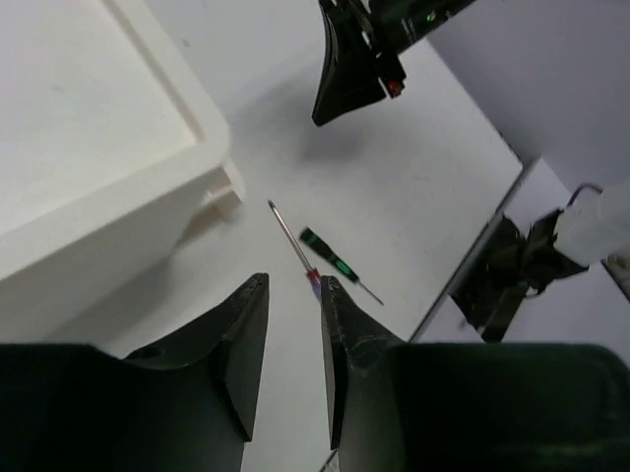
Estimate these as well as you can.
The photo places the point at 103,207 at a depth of 0.157m.
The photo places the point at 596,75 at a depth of 0.615m.
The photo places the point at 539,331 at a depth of 0.640m.
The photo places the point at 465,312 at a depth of 0.569m.
